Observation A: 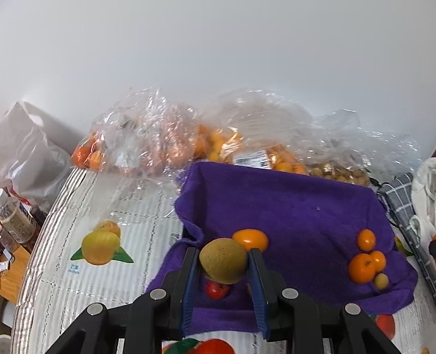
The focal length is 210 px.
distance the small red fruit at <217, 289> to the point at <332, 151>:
30.9 cm
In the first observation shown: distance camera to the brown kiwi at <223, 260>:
10.5 cm
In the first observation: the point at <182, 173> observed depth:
29.7 cm
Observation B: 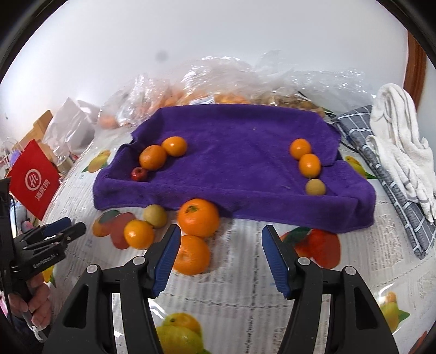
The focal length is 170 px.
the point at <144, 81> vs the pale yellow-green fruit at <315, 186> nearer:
The pale yellow-green fruit at <315, 186>
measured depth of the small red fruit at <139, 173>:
21.4 cm
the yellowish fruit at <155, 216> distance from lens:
17.2 cm
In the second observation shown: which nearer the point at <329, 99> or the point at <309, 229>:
The point at <309, 229>
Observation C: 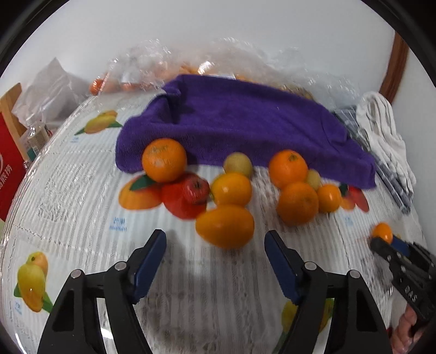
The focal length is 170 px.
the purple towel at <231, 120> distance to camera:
22.6 cm
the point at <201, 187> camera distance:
13.2 cm
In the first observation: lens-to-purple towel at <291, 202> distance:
31.1 cm
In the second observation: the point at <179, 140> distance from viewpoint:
23.9 cm
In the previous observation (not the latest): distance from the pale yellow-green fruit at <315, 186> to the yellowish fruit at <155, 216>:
18.6 cm
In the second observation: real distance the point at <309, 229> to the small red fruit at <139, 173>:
23.0 cm
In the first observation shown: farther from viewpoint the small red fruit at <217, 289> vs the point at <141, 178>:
The point at <141, 178>
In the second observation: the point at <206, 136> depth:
28.4 cm
